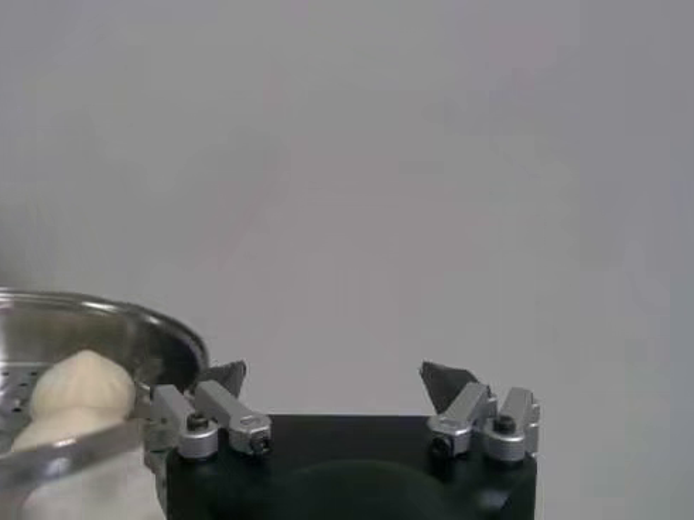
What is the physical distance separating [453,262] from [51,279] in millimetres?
754

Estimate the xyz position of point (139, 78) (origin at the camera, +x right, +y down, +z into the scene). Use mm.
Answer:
(-323, -282, 705)

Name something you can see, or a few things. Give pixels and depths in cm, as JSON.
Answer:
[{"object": "steamer", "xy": [54, 318], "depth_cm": 42.7}]

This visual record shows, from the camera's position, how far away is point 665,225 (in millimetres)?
401

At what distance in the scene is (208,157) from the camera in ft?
2.10

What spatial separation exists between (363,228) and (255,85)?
0.24 m

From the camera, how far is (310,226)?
1.856 feet

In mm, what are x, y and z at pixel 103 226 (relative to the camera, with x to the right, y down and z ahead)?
(-411, -56, 761)

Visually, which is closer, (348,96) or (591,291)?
(591,291)

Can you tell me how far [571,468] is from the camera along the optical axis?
1.437 ft

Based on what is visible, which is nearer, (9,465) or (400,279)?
(9,465)

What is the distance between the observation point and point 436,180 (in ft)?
1.61

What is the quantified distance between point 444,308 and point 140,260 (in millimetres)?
485

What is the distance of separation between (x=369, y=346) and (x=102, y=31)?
26.53 inches

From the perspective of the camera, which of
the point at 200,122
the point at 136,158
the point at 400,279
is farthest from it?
the point at 136,158

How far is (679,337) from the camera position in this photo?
1.309ft

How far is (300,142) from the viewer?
569mm

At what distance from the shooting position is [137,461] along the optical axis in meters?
0.24
